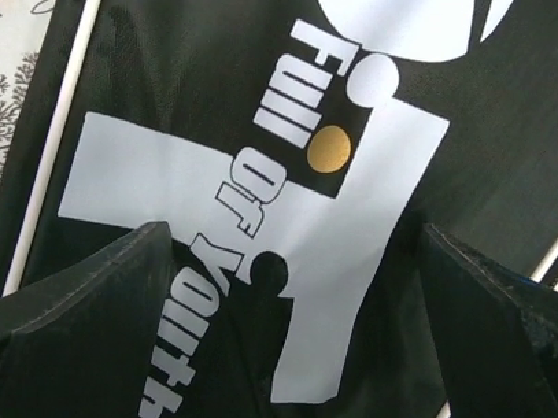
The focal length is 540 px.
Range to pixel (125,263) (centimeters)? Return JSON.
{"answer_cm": 11.7}

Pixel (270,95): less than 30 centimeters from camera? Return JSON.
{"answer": true}

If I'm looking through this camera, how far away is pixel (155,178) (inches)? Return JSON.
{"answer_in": 5.8}

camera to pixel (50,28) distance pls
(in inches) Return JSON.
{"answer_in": 5.5}

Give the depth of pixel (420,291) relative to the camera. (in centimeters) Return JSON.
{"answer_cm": 16.1}

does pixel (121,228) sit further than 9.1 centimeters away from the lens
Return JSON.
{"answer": true}

